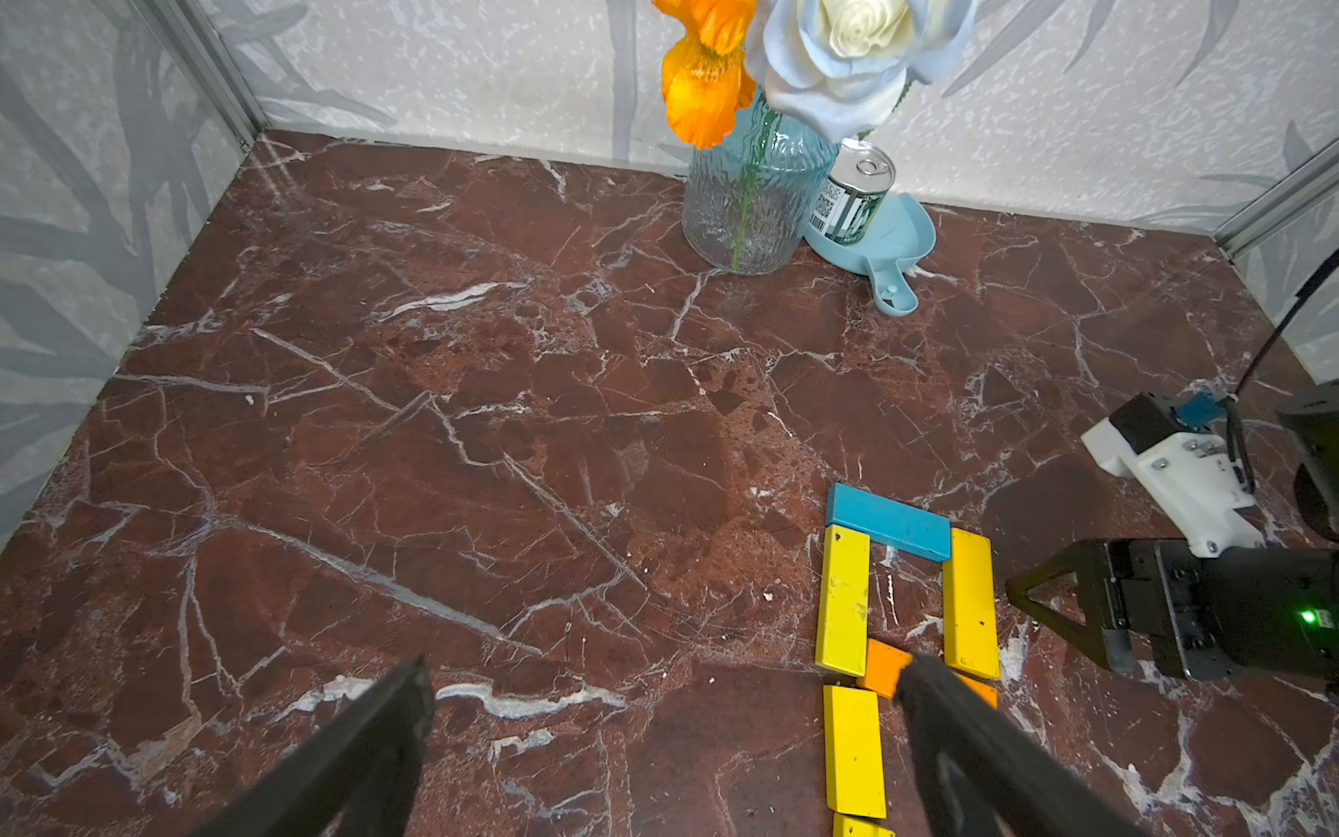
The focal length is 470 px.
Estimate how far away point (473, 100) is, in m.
0.491
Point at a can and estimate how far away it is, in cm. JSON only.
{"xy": [862, 176], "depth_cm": 45.2}
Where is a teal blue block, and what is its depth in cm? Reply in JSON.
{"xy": [904, 527], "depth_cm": 34.9}
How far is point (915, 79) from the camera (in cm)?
17.4
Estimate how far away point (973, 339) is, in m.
0.463
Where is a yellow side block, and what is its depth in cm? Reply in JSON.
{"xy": [969, 585], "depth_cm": 33.6}
